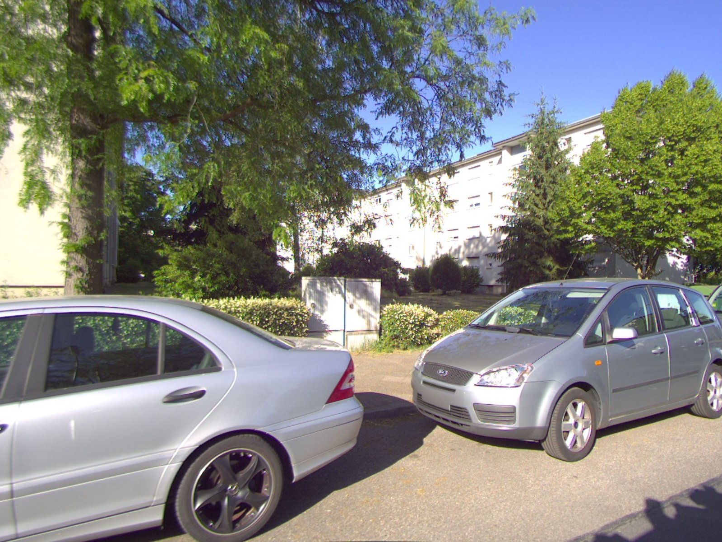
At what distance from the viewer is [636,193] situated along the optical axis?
70.6 ft

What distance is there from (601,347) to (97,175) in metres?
10.4

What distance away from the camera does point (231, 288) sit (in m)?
16.0

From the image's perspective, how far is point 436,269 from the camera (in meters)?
33.7

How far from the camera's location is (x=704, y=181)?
17346mm

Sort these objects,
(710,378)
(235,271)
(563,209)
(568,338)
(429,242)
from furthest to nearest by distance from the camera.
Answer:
(429,242), (563,209), (235,271), (710,378), (568,338)

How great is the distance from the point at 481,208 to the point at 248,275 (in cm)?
2704

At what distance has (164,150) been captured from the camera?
6078 mm

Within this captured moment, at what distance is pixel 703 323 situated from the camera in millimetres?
5229

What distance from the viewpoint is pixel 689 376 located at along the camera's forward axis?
15.3ft

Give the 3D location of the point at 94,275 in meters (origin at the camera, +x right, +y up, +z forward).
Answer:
(-5.87, -0.10, 10.06)

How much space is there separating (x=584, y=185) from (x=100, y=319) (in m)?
21.8

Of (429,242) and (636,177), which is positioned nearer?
(636,177)

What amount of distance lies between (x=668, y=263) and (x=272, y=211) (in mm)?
33599

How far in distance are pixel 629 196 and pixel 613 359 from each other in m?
17.7

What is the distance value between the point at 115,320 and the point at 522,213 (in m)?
28.0

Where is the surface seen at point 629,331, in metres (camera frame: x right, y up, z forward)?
(2.58, -0.56, 4.17)

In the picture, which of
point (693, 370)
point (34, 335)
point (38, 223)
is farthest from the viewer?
point (38, 223)

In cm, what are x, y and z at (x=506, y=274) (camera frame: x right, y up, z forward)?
(953, -20, 2875)

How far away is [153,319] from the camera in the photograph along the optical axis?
268cm

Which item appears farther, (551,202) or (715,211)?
(551,202)

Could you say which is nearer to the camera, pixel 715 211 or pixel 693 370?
pixel 693 370

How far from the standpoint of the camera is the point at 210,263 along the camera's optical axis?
52.3ft
